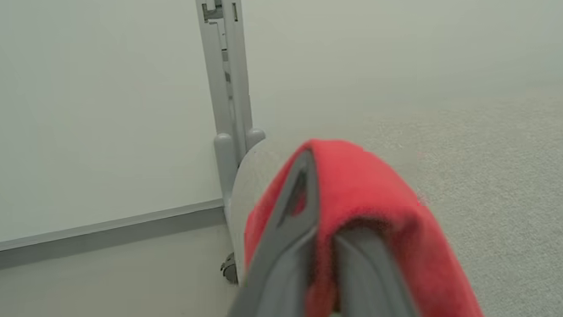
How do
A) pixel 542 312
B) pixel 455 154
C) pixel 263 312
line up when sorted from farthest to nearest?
pixel 455 154, pixel 542 312, pixel 263 312

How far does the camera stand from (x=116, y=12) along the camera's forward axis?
0.73 m

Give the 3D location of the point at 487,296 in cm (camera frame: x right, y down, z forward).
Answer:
(15.0, 10.1, 30.0)

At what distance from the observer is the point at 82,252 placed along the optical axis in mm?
942

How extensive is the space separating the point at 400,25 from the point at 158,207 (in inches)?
25.62

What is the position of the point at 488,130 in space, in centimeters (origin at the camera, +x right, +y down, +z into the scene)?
(26.6, -3.6, 51.7)

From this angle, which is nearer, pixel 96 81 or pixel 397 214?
pixel 397 214

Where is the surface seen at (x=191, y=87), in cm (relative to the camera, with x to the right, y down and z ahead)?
(-17.7, -14.0, 82.4)

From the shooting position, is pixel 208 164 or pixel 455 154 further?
pixel 208 164

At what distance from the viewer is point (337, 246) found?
0.08 meters

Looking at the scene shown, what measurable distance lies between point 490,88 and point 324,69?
43.8cm

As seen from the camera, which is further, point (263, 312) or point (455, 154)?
point (455, 154)

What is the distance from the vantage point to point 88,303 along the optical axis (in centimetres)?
81.3

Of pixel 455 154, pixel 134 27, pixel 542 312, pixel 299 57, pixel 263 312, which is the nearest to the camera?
pixel 263 312

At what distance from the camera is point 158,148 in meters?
0.87

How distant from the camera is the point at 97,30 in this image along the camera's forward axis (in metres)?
0.74

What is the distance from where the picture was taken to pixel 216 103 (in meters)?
0.85

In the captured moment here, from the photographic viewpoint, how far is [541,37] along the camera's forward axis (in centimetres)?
95.2

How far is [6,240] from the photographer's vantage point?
877 millimetres

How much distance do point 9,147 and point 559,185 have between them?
34.60 inches

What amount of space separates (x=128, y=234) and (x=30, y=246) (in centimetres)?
21.7

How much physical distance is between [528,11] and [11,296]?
125.9 cm

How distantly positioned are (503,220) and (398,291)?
34.7cm
